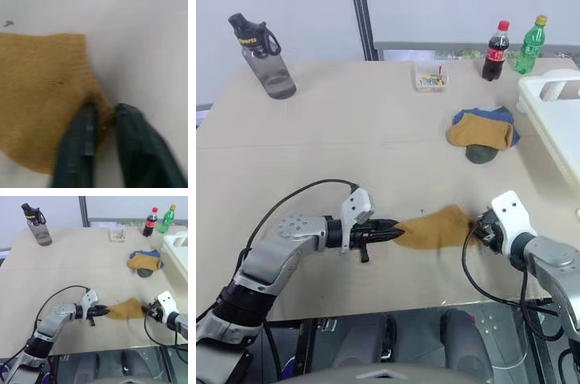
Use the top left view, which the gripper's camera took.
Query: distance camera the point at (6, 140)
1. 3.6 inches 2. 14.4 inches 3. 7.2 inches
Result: 1.
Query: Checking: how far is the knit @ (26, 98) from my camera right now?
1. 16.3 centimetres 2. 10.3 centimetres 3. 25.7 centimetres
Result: 2.
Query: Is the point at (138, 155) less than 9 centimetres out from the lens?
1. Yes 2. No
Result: 1.
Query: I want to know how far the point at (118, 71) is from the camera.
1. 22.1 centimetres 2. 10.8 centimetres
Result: 2.
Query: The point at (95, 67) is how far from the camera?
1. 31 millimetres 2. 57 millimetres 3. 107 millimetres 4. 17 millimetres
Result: 3.
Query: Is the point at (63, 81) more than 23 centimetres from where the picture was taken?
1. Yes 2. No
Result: 2.
